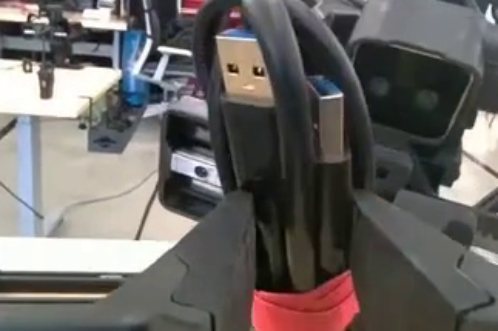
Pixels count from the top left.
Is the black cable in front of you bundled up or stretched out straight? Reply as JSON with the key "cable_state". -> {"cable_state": "bundled up"}
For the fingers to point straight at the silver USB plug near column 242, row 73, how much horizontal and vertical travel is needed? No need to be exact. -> Left: 1 centimeter, then up: 3 centimeters
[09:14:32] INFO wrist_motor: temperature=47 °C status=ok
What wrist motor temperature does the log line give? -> 47 °C
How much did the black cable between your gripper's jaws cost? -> Can't tell from the photo.
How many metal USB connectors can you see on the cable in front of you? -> There are two metal USB connectors.
